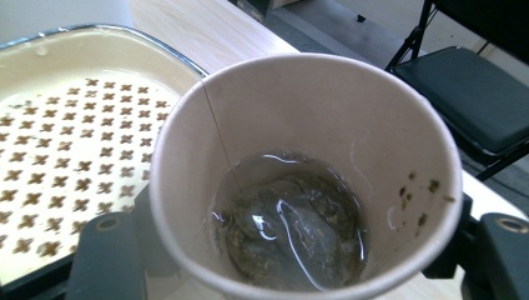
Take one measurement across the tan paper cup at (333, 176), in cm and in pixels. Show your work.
Actual span ≈ 7.6 cm
Edges: (151, 176), (461, 176)
Span in the image = 461 - 151 = 310 px
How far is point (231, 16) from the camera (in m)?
0.452
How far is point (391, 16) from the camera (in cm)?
134.7
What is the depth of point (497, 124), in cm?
72.3
